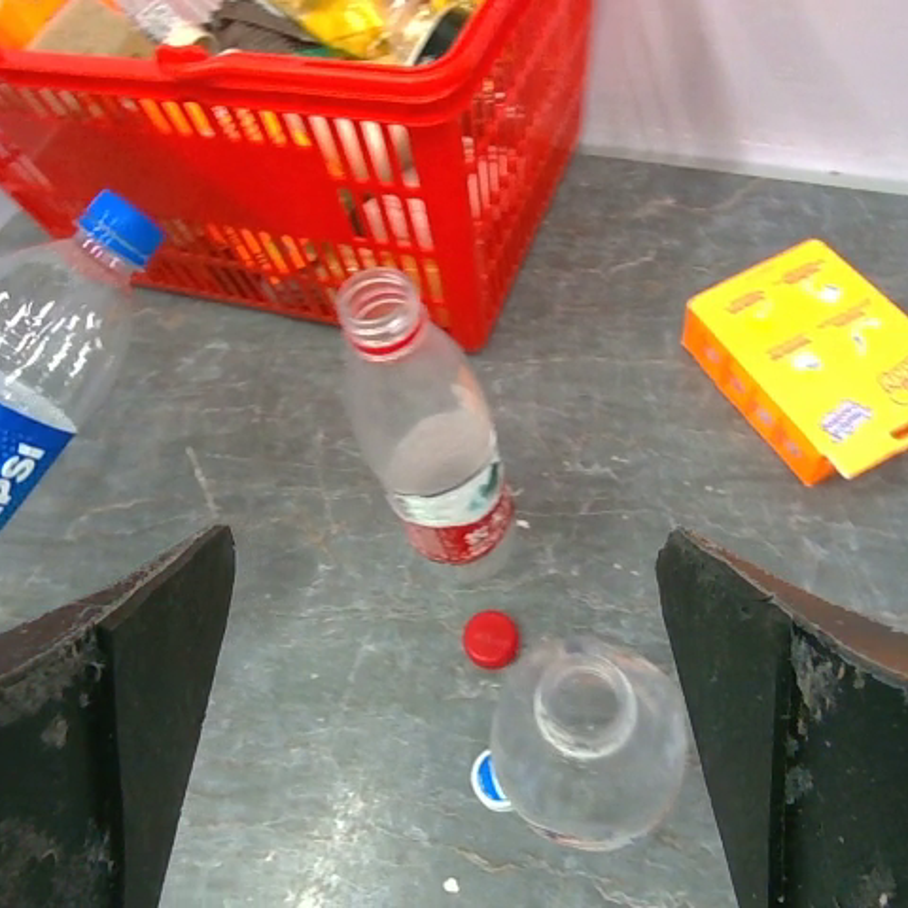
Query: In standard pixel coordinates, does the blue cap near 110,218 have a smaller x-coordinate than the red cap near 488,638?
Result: Yes.
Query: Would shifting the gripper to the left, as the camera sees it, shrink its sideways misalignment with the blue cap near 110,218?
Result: Yes.
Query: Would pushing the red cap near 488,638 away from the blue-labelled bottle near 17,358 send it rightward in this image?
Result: Yes.
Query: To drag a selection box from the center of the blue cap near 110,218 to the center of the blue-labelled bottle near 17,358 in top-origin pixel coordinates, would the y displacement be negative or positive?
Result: Positive.
